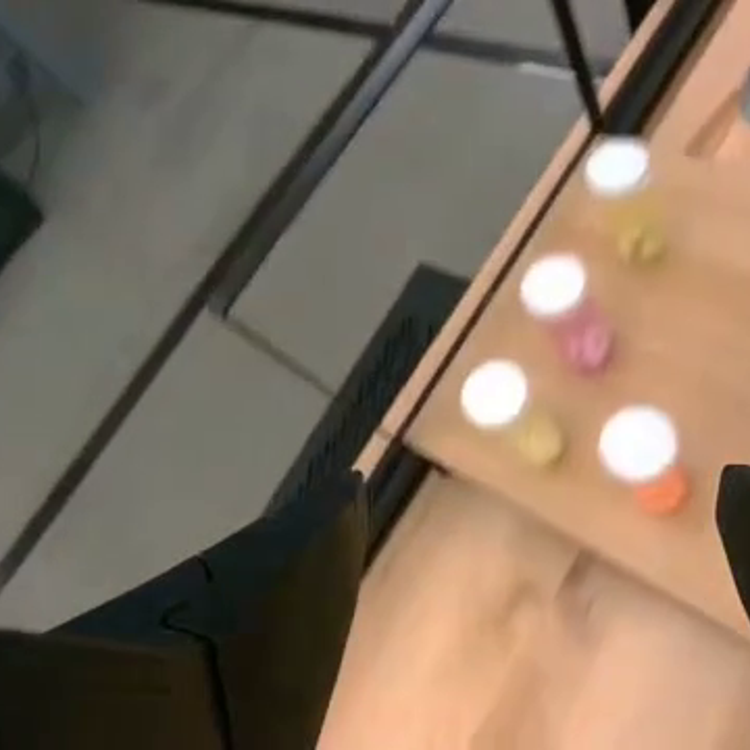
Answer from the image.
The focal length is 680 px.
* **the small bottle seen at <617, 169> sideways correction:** Right: 2 inches
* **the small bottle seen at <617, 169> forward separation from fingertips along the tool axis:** 8 inches
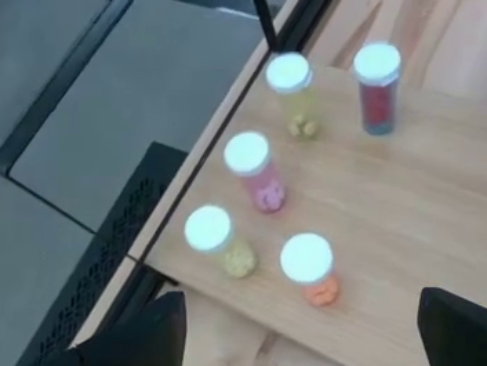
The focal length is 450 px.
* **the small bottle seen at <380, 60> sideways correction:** Right: 2 inches
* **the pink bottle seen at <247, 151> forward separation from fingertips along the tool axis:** 6 inches
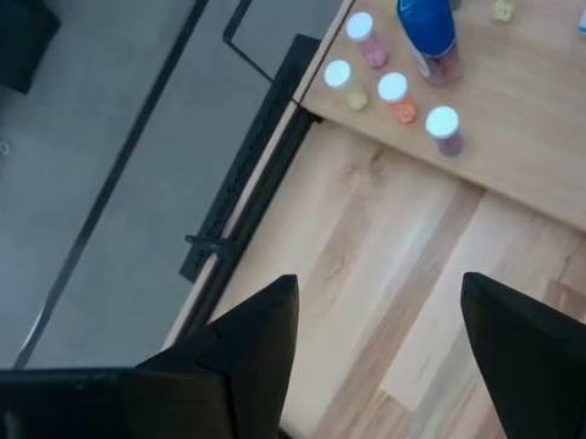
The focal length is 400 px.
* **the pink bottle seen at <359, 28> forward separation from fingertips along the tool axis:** 12 inches
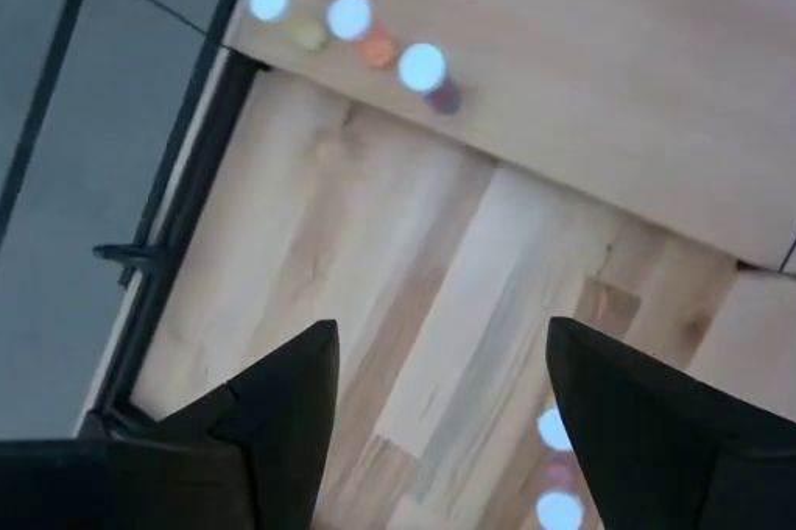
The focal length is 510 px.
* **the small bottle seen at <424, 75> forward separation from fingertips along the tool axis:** 8 inches
